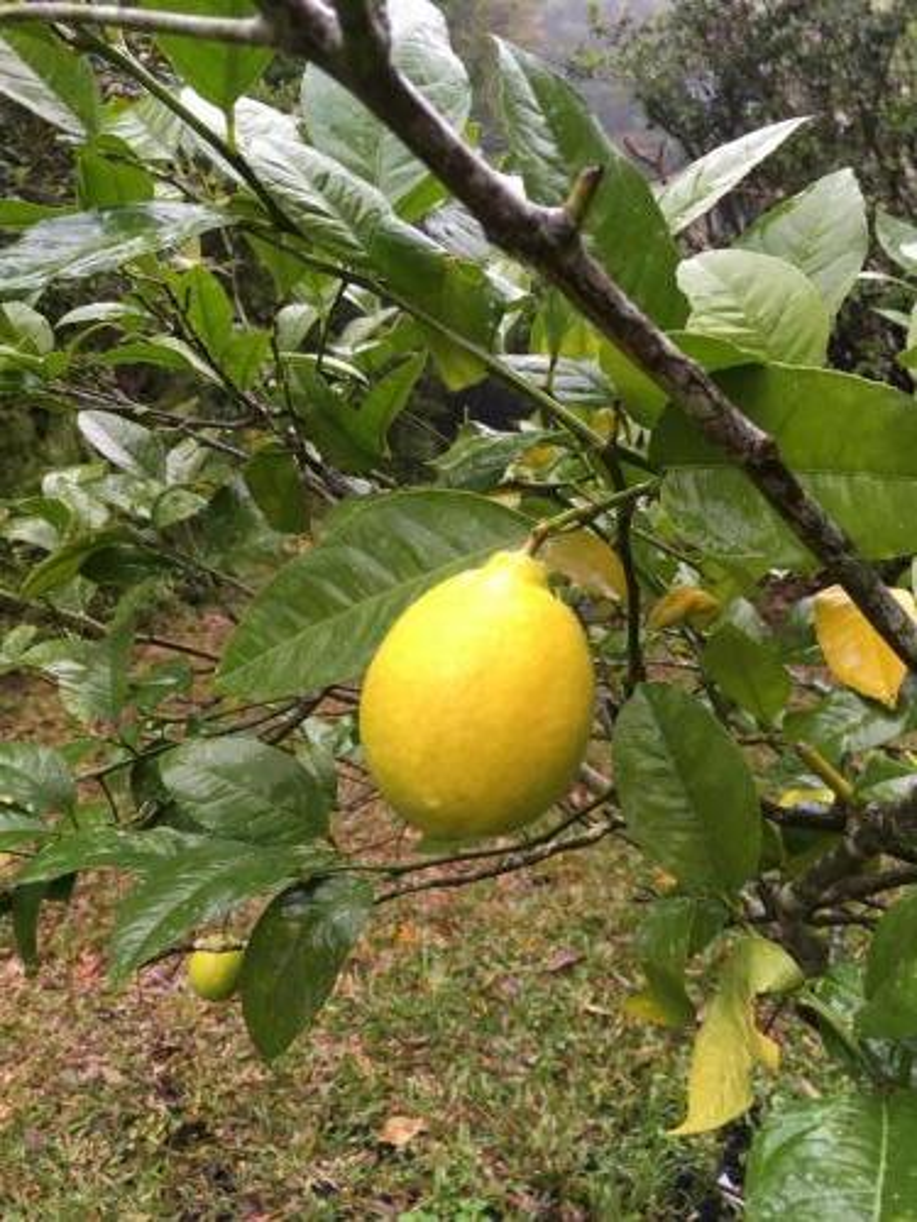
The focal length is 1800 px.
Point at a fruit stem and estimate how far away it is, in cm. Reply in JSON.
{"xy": [585, 514], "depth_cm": 51.5}
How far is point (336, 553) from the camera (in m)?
0.529
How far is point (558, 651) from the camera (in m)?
0.514
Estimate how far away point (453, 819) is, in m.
0.510
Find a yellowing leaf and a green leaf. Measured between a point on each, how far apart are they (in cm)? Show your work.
Yellowing leaf: pixel (734, 1037), depth ~ 58.8 cm
Green leaf: pixel (358, 590), depth ~ 53.4 cm
Offset in the image plane ~ 18.9 cm
Depth offset = 58.8 - 53.4 = 5.4 cm
Straight-line distance = sqrt(offset in the image plane**2 + depth offset**2) = sqrt(18.9**2 + 5.4**2) = 19.7 cm
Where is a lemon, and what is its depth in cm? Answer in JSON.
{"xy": [480, 702], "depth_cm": 49.8}
